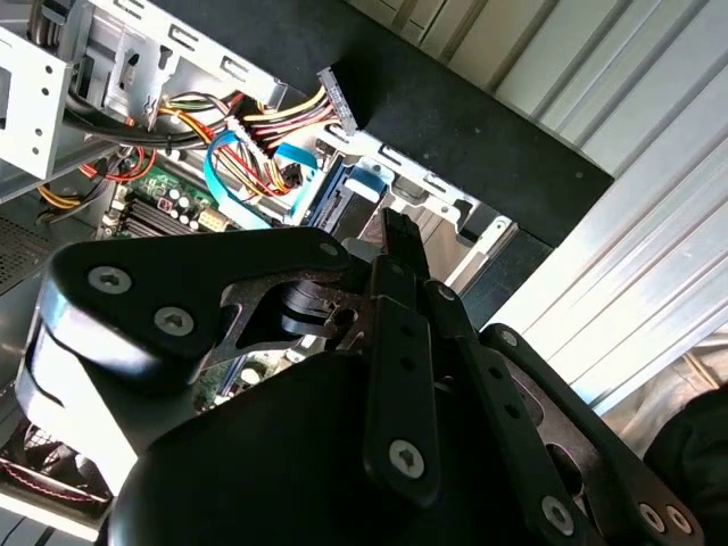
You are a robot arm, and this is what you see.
<question>please estimate depth for the spot at pixel (659,520)</question>
<answer>82 millimetres</answer>
<question>Determine the distance from the spot at pixel (134,240) to the spot at pixel (659,520).</question>
<answer>110 millimetres</answer>
<question>Distance from camera to the spot at pixel (652,488): does it exceed 40 millimetres? Answer yes or no.</question>
<answer>Yes</answer>
<question>Depth estimate for the spot at pixel (705,164), please.</question>
<answer>333 millimetres</answer>
